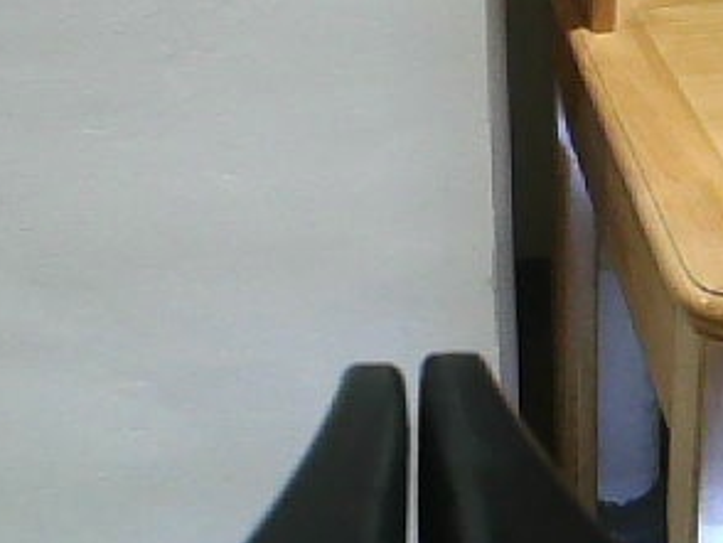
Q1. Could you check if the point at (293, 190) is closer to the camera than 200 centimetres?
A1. Yes.

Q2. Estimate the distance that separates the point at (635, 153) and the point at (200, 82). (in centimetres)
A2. ~29.1 centimetres.

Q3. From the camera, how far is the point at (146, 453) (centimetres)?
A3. ~94.3 centimetres.

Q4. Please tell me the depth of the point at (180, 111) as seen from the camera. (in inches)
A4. ~31.0 inches.

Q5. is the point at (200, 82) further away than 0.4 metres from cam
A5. Yes.

